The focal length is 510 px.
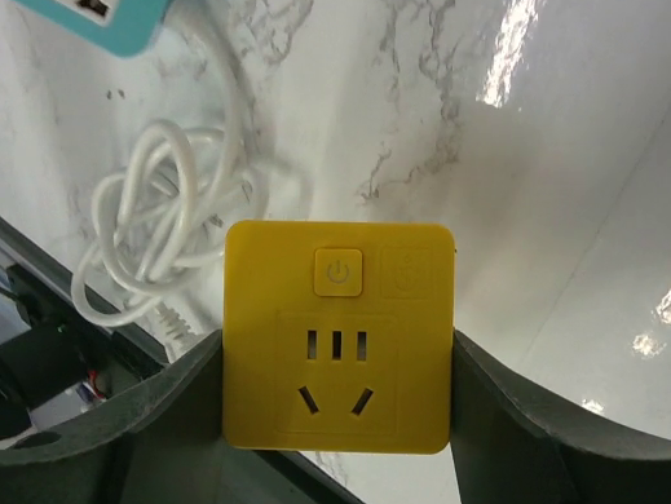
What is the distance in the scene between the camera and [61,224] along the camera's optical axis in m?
0.391

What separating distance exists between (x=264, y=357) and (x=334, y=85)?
0.378 ft

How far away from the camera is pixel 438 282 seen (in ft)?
0.415

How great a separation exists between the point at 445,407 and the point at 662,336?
0.087 meters

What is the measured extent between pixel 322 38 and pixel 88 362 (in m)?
0.374

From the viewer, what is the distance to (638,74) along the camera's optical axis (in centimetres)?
13.7

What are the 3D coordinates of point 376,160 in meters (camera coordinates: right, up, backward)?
(0.016, 0.035, -0.198)

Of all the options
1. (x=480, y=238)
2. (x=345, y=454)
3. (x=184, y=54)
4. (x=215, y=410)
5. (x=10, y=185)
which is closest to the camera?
(x=215, y=410)

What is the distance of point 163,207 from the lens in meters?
0.271

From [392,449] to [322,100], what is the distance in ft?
0.444

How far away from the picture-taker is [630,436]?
0.238 feet

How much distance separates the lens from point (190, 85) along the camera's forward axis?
0.242m

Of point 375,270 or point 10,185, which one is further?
point 10,185

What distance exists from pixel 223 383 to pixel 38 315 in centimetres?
43.1

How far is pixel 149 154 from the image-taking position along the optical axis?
22.8 centimetres

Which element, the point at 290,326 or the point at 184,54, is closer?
the point at 290,326

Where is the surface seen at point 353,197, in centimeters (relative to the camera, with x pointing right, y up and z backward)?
(0.8, 2.3, -21.2)

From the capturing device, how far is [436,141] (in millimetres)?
180

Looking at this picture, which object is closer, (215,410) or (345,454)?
(215,410)

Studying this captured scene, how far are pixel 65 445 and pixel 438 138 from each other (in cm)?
14.8

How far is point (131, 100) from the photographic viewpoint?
0.900 ft

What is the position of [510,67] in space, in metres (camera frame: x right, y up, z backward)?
(0.054, 0.056, -0.155)

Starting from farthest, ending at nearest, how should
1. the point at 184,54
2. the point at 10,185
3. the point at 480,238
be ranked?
the point at 10,185 > the point at 184,54 > the point at 480,238
